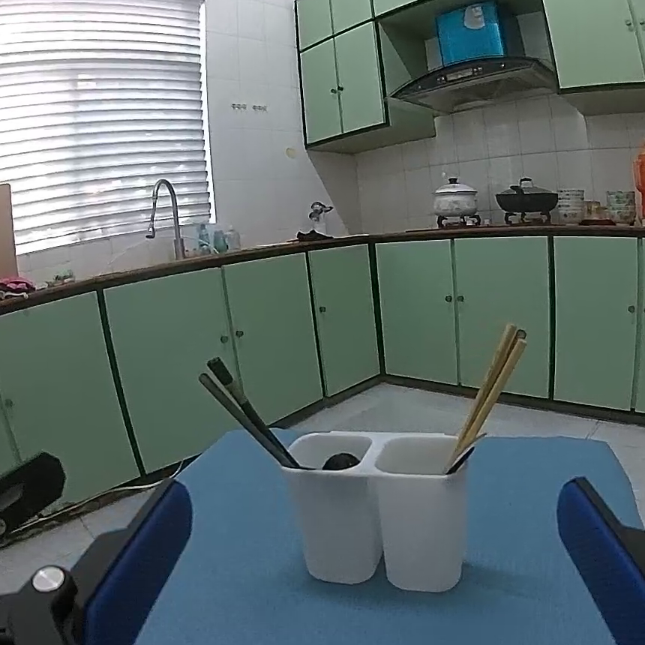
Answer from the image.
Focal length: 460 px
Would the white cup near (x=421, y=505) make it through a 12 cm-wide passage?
yes

